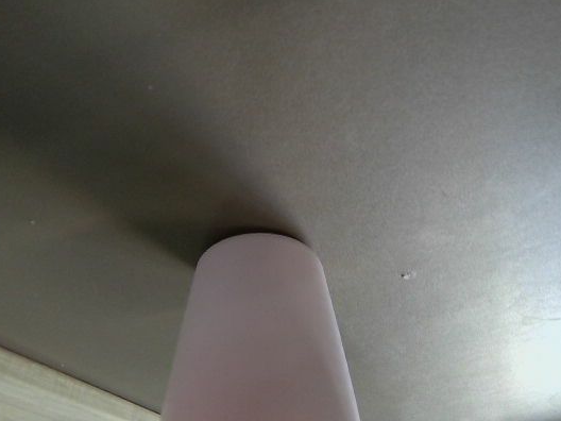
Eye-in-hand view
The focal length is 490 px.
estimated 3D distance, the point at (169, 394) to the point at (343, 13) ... 13.8 centimetres
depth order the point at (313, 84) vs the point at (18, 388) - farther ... the point at (18, 388)
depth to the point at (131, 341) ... 29.4 centimetres
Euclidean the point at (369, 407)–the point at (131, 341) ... 21.1 centimetres
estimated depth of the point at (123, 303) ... 25.7 centimetres
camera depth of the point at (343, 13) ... 13.4 centimetres
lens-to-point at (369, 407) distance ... 40.4 centimetres
